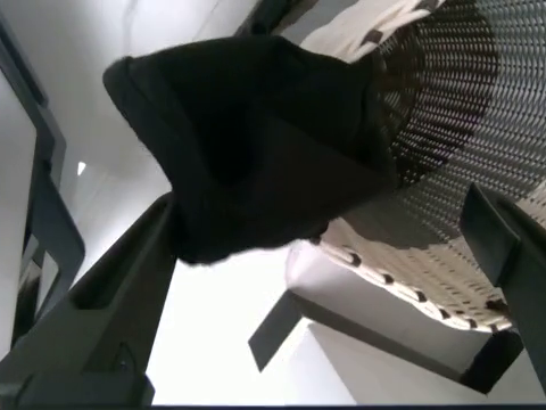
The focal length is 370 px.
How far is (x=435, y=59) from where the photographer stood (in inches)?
24.16

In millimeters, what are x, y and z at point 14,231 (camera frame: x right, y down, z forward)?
(-240, 25, 356)

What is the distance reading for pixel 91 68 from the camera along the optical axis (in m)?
0.544

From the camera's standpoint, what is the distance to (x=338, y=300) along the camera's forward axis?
85.5cm

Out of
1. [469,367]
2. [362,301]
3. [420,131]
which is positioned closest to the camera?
[420,131]

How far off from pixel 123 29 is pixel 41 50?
0.363ft

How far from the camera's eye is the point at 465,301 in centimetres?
31.7

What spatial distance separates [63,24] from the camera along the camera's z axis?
51.1 cm

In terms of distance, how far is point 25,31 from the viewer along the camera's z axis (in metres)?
0.500

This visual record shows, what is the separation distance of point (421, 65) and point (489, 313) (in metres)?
0.485

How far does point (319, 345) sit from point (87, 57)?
58.4cm

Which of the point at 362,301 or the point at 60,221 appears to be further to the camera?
the point at 362,301

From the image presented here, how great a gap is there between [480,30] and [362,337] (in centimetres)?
72.8

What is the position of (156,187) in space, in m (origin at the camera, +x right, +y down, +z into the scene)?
(-0.197, -0.030, 0.640)

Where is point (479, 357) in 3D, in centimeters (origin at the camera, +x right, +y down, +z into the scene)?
(67.0, 49.3, 113.2)

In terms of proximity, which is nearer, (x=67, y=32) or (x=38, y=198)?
(x=38, y=198)

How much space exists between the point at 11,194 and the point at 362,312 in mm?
769

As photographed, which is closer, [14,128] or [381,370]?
[14,128]

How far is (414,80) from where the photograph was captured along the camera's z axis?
2.096 feet

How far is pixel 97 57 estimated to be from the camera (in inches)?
21.24

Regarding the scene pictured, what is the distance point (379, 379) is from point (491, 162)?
1.447 ft

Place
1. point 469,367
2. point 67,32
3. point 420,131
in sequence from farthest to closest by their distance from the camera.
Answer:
point 469,367 > point 420,131 > point 67,32

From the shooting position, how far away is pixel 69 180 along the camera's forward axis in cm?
60.0
